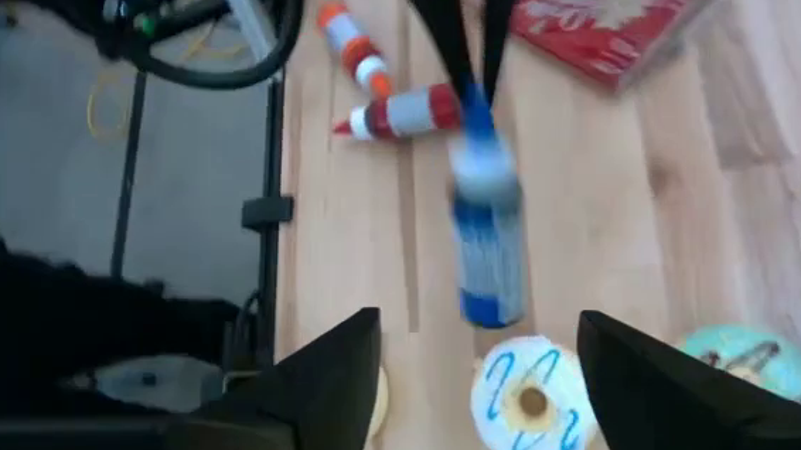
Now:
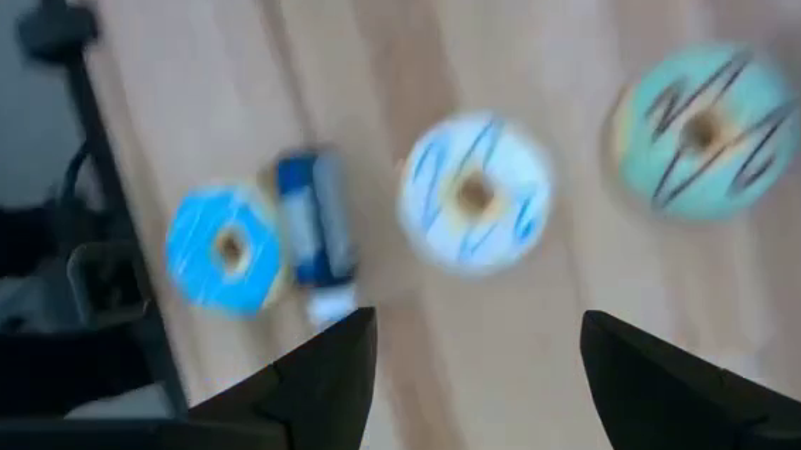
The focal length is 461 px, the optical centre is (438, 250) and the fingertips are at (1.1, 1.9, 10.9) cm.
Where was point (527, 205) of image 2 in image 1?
[573, 426]
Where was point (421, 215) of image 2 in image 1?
[487, 408]
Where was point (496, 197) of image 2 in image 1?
[548, 411]
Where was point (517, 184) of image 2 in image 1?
[566, 406]
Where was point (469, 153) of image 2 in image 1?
[532, 368]
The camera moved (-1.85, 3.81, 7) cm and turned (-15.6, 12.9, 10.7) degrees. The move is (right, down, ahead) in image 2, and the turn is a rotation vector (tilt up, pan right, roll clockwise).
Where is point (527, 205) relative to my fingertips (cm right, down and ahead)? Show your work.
In image 1: (573, 426)
Lens distortion: small
With the camera's turn undone = (573, 426) rotated by (15.6, -12.9, -10.7) degrees = (477, 273)
Disparity in y = 273 - 205 = 68 px
Pixels from centre = 273 - 250 = 23 px
Depth = (focal length · move down - pixels from centre · move ahead) / disparity = (461 · 3.81 - 23 · 7) / 68 = (1756.41 - 161) / 68 = 1595.41 / 68 = 23.5 cm
Right of the camera = (x - centre x) · depth / focal length = (527 - 438) · 23.5 / 461 = 4.5 cm
Down from the camera = (y - centre y) · depth / focal length = (205 - 250) · 23.5 / 461 = -2.3 cm
From the fingertips = (right, down, depth) - fingertips = (4.5, -2.3, 23.5) - (1.1, 1.9, 10.9) = (3.4, -4.2, 12.6) cm
Is that point where the fingertips would close? no
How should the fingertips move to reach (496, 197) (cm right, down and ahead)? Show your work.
In image 1: (548, 411)
Lens distortion: small
With the camera's turn undone = (548, 411) rotated by (15.6, -12.9, -10.7) degrees = (454, 265)
Disparity in y = 265 - 197 = 68 px
Pixels from centre = 265 - 250 = 15 px
Depth = (focal length · move down - pixels from centre · move ahead) / disparity = (461 · 3.81 - 15 · 7) / 68 = (1756.41 - 105) / 68 = 1651.41 / 68 = 24.3 cm
Right of the camera = (x - centre x) · depth / focal length = (496 - 438) · 24.3 / 461 = 3.1 cm
Down from the camera = (y - centre y) · depth / focal length = (197 - 250) · 24.3 / 461 = -2.8 cm
From the fingertips = (right, down, depth) - fingertips = (3.1, -2.8, 24.3) - (1.1, 1.9, 10.9) = (2.0, -4.7, 13.4) cm
Is that point where the fingertips would close? no
